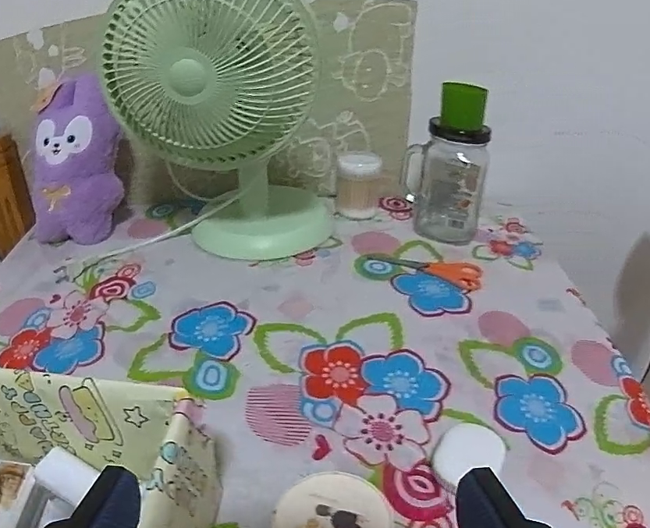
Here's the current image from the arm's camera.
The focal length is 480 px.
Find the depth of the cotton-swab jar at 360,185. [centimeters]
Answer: 60 cm.
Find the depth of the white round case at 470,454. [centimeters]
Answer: 29 cm.
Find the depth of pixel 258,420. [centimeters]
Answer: 33 cm.
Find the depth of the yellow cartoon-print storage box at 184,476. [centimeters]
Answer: 21 cm.
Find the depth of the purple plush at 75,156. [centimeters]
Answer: 53 cm.
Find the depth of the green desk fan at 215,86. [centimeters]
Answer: 39 cm.
